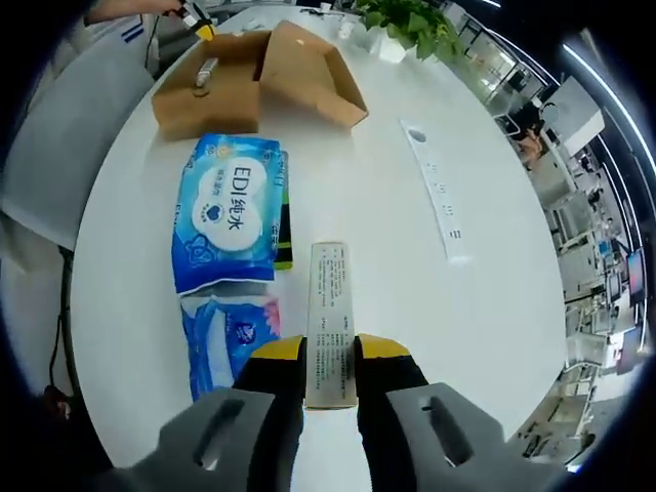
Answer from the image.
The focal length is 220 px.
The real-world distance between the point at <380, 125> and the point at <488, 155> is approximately 36cm.
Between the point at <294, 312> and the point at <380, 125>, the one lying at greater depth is the point at <380, 125>.
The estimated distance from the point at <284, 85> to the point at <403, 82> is 46cm.
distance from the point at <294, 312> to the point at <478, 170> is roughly 48cm
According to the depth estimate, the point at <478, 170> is 39cm from the camera.
